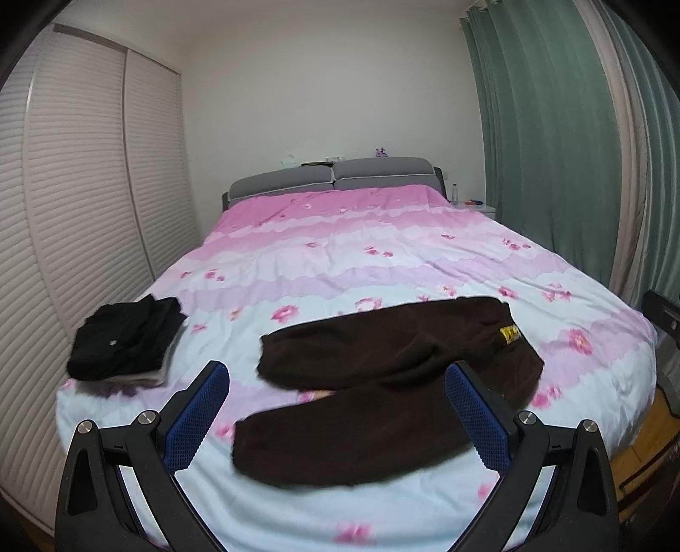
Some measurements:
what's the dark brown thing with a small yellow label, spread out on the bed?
It's a pair of trousers.

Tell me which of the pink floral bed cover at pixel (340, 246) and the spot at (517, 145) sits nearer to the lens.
pink floral bed cover at pixel (340, 246)

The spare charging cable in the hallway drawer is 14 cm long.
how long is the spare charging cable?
The spare charging cable is 14 cm long.

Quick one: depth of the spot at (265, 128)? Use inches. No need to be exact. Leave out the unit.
79

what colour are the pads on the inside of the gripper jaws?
dark blue

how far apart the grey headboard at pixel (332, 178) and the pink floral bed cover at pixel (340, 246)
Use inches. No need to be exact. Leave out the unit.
51

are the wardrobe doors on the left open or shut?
The wardrobe doors are shut.

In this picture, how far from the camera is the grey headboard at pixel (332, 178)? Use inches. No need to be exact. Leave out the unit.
80

